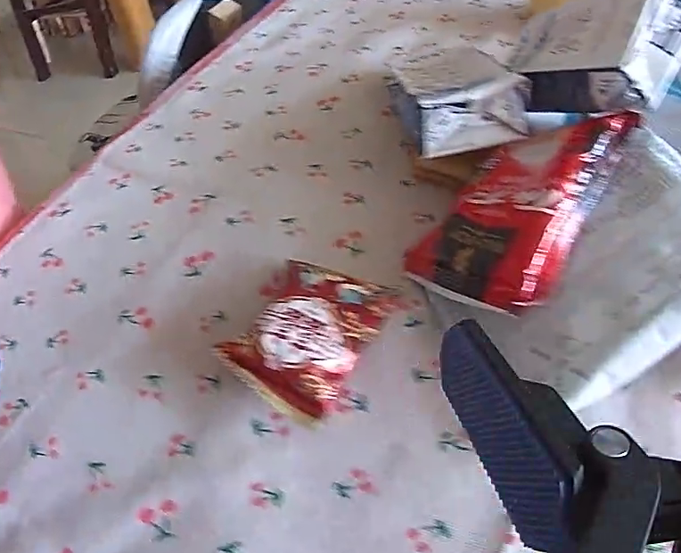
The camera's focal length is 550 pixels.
### For my depth test, please say which of the spot at (x=299, y=97) and the spot at (x=301, y=166) is the farther object.
The spot at (x=299, y=97).

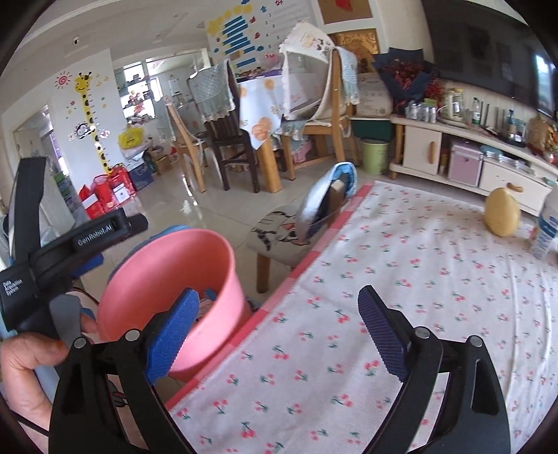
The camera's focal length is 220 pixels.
### For my depth test, please say which of the spot at (x=194, y=100) and the spot at (x=176, y=80) is the farther object.
The spot at (x=176, y=80).

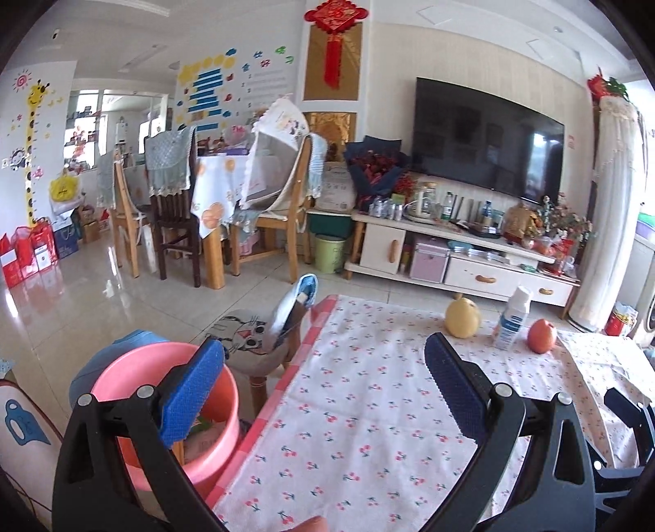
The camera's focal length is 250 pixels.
### For my depth test, please say which of the spot at (x=167, y=303) and the spot at (x=370, y=181) is the farther object.
The spot at (x=370, y=181).

